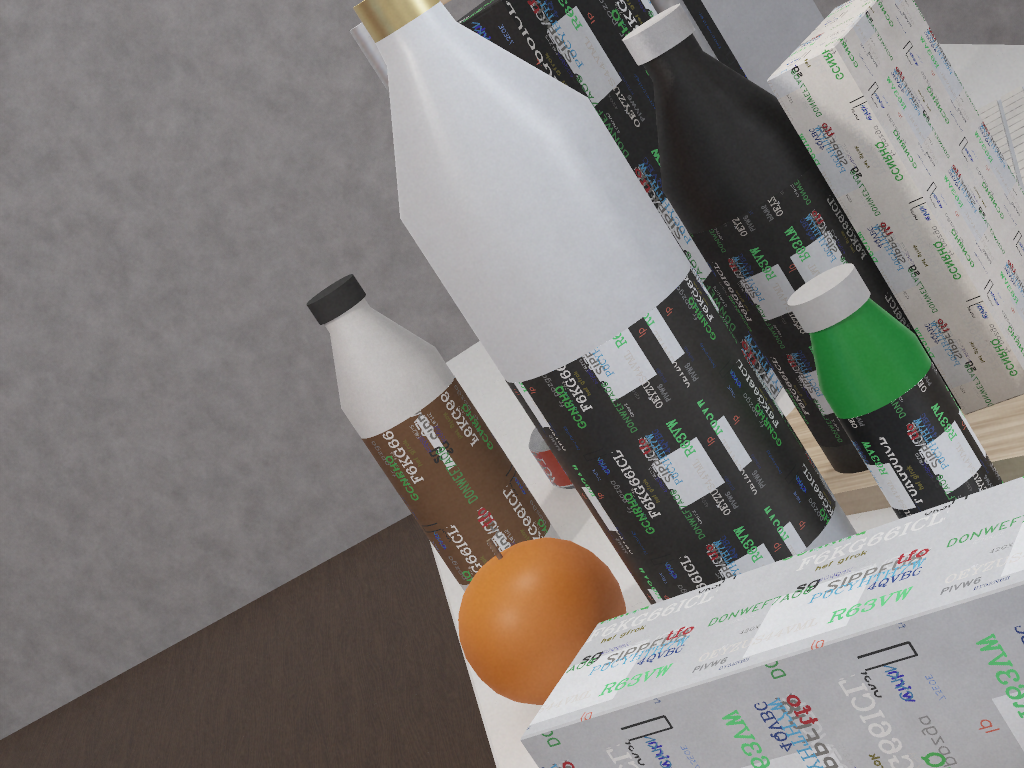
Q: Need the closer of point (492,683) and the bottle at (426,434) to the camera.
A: point (492,683)
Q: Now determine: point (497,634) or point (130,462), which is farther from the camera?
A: point (130,462)
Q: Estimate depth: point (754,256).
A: 88.2 cm
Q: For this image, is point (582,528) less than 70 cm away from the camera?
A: no
